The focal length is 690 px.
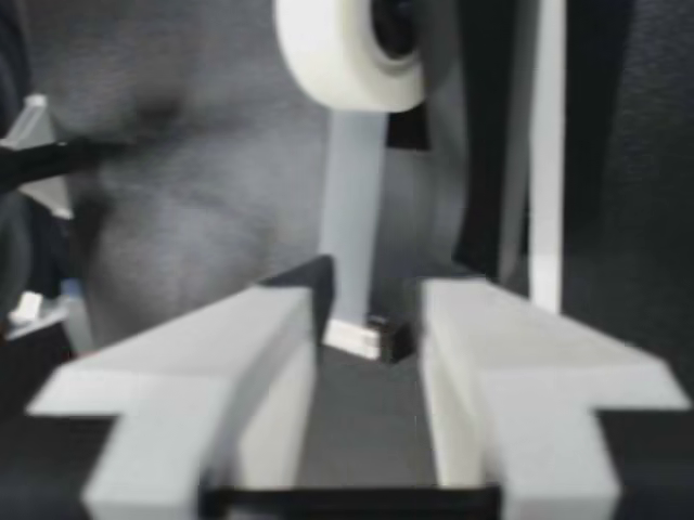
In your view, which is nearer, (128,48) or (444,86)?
(444,86)

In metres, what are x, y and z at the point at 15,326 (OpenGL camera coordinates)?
(-0.899, -0.155, -1.890)

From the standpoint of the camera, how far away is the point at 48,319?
5.876 feet

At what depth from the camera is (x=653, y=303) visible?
201mm

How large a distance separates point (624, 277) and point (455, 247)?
5.5 cm

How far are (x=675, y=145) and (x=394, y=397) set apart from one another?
147 millimetres

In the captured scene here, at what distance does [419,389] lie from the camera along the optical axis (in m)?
0.272

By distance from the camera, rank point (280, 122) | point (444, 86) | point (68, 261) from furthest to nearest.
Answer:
point (68, 261)
point (280, 122)
point (444, 86)

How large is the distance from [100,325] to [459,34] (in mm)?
338

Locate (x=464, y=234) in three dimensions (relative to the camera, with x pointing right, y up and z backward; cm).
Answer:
(3.3, 1.0, -18.9)

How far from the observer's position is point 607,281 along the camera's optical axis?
20.8 cm

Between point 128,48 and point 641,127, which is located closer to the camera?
point 641,127

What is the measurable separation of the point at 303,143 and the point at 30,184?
204mm

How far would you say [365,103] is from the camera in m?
0.177

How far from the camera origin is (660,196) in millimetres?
190

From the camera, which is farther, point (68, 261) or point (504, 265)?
point (68, 261)

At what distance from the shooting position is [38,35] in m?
0.378

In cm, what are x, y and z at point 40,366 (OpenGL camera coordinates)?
(-75.3, -24.1, -171.3)

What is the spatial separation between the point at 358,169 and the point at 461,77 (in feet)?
0.120

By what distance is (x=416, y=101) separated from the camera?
0.183 meters

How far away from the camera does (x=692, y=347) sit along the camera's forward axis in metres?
0.197

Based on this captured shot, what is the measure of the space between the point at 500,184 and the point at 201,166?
168 mm

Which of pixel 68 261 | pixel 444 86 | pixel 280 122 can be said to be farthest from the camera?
pixel 68 261
